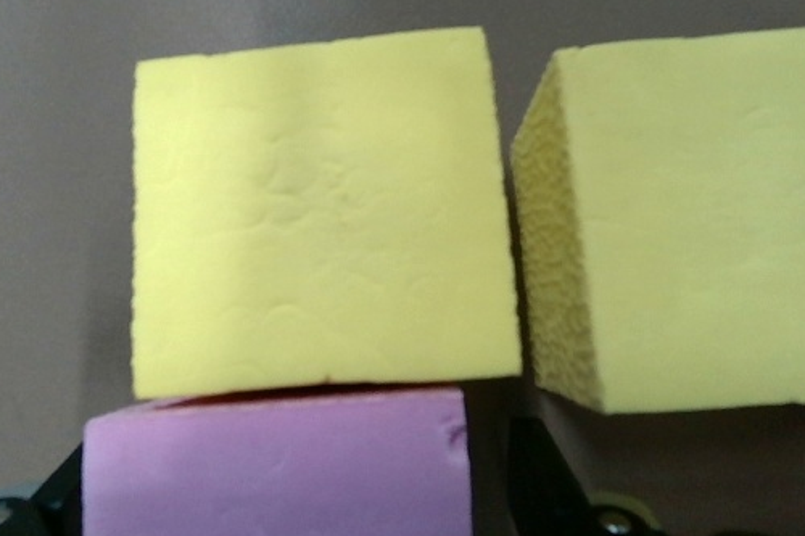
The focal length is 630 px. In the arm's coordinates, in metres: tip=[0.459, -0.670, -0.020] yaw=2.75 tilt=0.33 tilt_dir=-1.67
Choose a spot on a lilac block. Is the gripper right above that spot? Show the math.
Lilac block: pixel (277, 486)
Where the gripper would land: (326, 448)
Error right in the picture ≈ 0.003 m
Error up in the picture ≈ 0.005 m, after correcting for the viewing angle (in raw pixels, the point is below the landing spot)
Picture right, in the arm's axes = (cos(yaw), sin(yaw)) = (cos(2.75), sin(2.75)) = (-0.924, 0.382)
Picture up, in the arm's axes = (-sin(yaw), cos(yaw)) = (-0.382, -0.924)
Move = error right × picture right + error up × picture up = 0.003 × (-0.924, 0.382) + 0.005 × (-0.382, -0.924) = (-0.005, -0.003) m
New position = tip + move = (0.459, -0.670) + (-0.005, -0.003) = (0.454, -0.673) m
Distance to move = √((-0.005)² + (-0.003)²) = 0.006 m
Lined up (within 0.02 m)? 0.006 < 0.02, so yes
